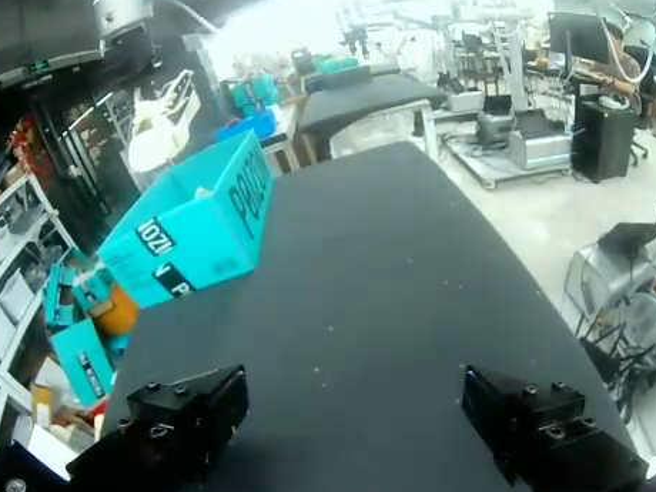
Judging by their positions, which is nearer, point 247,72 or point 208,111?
point 208,111

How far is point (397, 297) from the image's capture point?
367 mm

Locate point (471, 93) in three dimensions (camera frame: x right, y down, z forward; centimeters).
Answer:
(143.8, -161.8, 258.4)

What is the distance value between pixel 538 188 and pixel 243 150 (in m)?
1.838

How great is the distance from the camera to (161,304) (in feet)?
1.711

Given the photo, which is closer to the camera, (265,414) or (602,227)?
(265,414)

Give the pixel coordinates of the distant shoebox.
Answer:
(196, 236)

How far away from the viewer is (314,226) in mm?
559

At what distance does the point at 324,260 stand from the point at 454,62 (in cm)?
366.1

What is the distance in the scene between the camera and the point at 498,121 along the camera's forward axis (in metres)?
1.890

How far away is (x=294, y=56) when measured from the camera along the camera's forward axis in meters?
4.330

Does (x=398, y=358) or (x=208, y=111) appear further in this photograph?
(x=208, y=111)

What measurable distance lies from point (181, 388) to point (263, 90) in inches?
83.61

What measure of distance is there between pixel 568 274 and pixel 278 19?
17.390 feet

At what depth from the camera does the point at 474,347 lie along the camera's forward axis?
277mm

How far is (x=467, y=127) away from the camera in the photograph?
2559 millimetres

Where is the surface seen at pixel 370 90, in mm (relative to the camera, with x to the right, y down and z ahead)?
(232, -932, 1619)

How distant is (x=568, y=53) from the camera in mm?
1233
